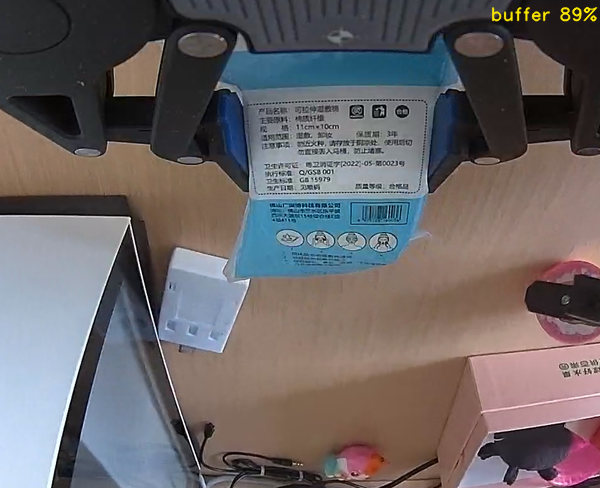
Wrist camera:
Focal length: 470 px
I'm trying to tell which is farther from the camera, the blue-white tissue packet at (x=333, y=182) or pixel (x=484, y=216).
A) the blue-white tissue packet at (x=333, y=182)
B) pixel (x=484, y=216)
B
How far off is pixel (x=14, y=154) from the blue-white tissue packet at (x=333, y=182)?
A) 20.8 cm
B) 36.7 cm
A
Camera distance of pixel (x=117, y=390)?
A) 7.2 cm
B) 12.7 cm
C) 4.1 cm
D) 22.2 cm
D
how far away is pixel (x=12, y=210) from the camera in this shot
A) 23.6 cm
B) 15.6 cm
A
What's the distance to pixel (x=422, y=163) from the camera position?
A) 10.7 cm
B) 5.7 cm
A
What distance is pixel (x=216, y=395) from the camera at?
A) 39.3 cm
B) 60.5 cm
A
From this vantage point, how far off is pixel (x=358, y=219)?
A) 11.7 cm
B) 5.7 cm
A
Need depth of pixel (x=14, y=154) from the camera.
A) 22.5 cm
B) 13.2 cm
A
